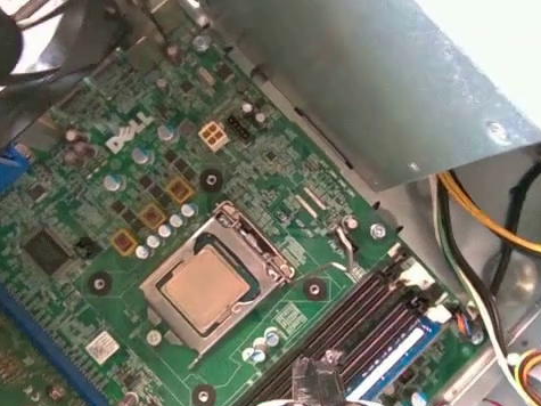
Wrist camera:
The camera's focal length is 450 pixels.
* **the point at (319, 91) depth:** 19 cm
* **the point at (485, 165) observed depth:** 24 cm
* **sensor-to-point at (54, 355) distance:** 21 cm
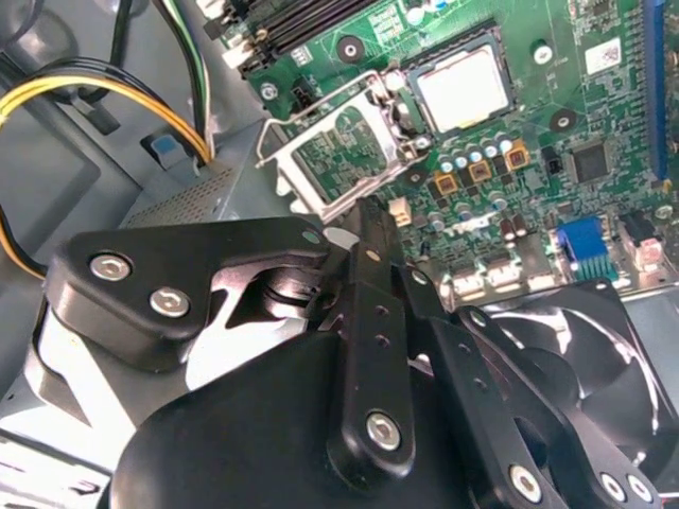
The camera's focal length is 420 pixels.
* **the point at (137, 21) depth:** 19 cm
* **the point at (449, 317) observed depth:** 12 cm
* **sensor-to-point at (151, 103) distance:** 17 cm
